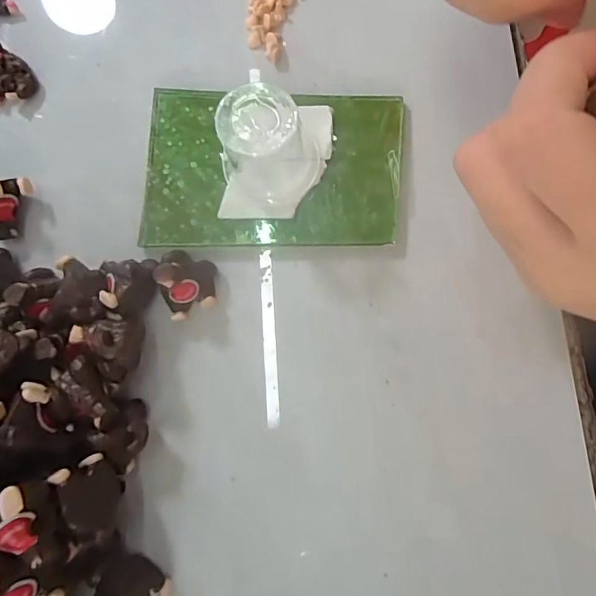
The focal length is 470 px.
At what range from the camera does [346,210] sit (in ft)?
0.608

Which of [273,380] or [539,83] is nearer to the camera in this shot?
[539,83]

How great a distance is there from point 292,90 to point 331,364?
11.5 cm

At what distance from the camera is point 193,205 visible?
19.0 cm

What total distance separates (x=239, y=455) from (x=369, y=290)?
7.8cm

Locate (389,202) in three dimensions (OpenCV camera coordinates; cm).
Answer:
(3.7, -3.9, 18.4)

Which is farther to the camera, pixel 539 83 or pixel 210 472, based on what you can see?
pixel 210 472

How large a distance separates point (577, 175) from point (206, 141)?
14.3 centimetres

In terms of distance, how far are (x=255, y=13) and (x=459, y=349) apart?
0.554ft

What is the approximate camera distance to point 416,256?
185 millimetres

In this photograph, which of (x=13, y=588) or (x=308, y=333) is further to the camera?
(x=308, y=333)

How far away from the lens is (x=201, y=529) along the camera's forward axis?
0.183m

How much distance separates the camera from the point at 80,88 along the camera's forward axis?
8.16 inches

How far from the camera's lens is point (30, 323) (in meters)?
0.183

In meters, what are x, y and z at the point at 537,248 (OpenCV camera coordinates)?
(0.065, -0.013, 0.121)

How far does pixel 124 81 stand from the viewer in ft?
0.673

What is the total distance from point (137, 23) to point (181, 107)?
5.0 centimetres

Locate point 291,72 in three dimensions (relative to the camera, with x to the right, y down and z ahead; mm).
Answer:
(-2, -98, 196)

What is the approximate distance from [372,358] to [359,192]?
0.065 metres

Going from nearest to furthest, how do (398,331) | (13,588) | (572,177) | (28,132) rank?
(572,177), (13,588), (398,331), (28,132)

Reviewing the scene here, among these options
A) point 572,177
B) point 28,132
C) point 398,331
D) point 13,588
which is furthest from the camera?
point 28,132

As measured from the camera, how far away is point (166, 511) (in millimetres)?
185

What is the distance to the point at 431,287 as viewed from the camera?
0.183 metres
